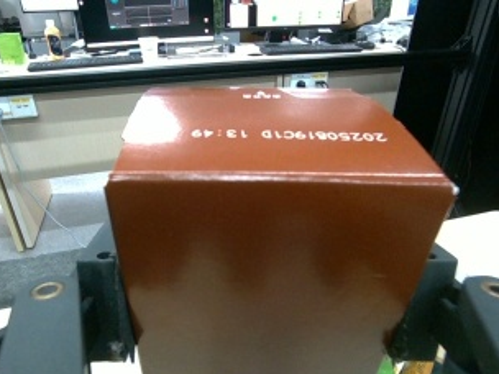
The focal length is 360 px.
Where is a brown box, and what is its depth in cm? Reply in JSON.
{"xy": [279, 192], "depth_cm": 5.8}
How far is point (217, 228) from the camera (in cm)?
6.2
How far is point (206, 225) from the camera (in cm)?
6.1
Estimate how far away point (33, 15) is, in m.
3.557
